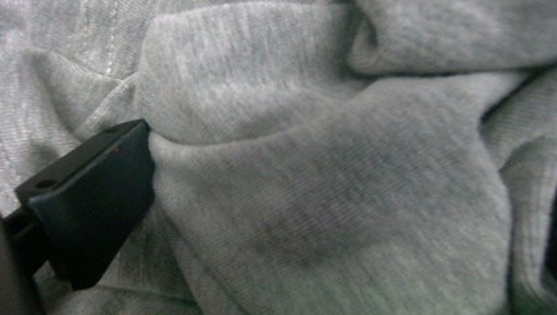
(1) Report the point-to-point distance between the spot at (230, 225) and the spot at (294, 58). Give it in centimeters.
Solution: Approximately 5.1 centimetres
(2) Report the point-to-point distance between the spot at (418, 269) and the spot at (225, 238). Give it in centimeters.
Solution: Approximately 4.9 centimetres
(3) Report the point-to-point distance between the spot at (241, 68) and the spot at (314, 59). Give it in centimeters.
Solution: Approximately 2.2 centimetres
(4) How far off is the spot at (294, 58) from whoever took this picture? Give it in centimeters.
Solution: Approximately 8.3 centimetres
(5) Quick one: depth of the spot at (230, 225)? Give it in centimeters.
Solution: Approximately 7.7 centimetres
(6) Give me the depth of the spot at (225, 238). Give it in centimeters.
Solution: Approximately 7.8 centimetres
